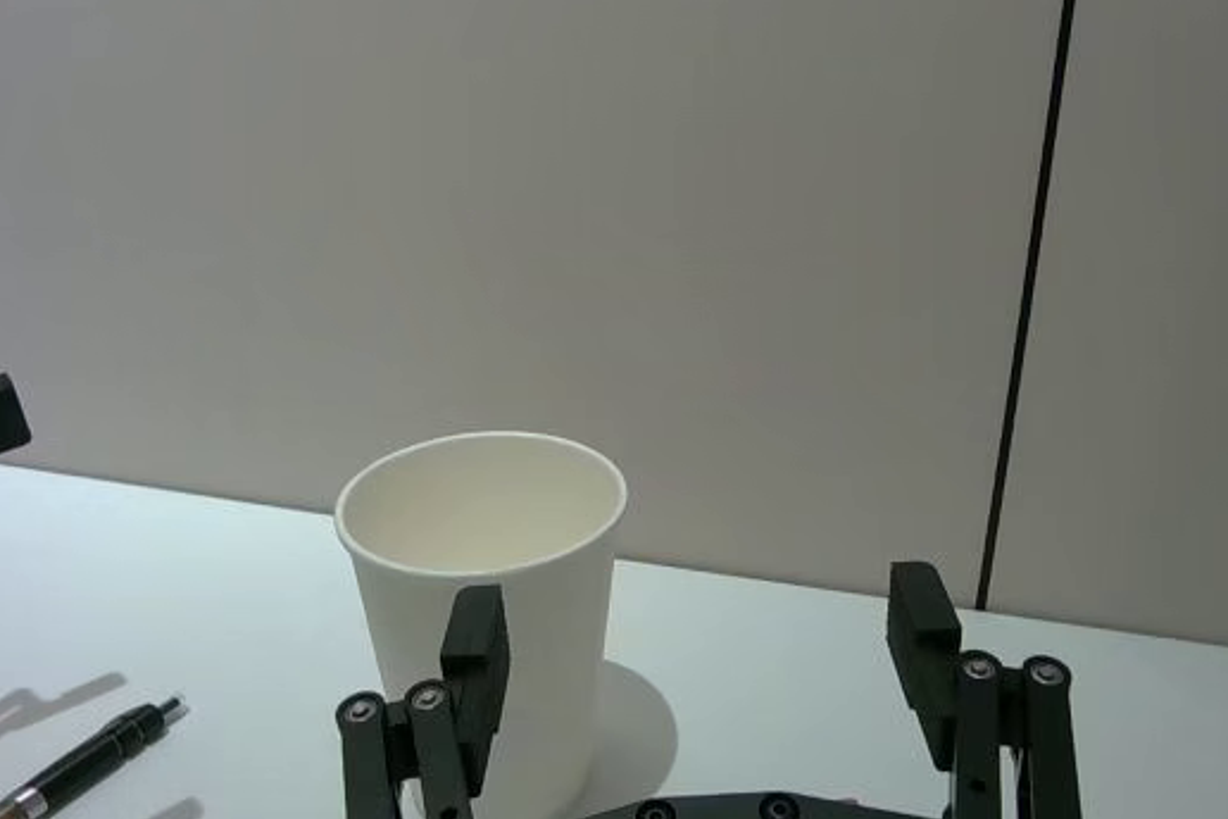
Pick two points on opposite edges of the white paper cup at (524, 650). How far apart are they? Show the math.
Physical span ≈ 13.2 cm
Edges: (460, 437), (570, 804)
Apparent span = √((570 - 460)² + (804 - 437)²) = 383 px
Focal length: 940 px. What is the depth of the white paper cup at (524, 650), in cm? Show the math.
Depth = focal length · physical span / apparent span = 940 · 13.2 / 383 = 32.4 cm
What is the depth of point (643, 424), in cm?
43.7
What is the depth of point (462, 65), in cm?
40.0
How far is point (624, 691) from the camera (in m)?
0.376
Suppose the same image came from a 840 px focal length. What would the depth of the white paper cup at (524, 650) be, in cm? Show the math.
Depth = focal length · physical span / apparent span = 840 · 13.2 / 383 = 29.0 cm
